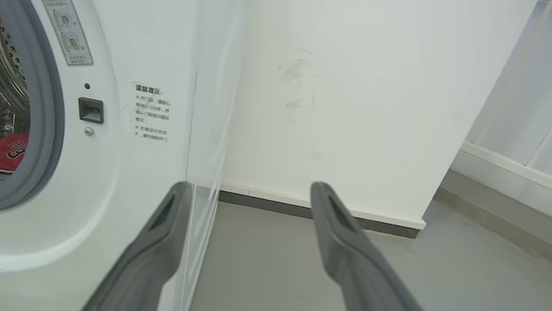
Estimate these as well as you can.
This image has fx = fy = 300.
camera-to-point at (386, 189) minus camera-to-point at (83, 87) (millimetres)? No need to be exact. 734 mm.
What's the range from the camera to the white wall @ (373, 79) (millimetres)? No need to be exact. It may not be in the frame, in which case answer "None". 861 mm.
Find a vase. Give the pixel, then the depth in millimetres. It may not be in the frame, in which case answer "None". None
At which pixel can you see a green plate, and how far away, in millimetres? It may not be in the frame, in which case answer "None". None
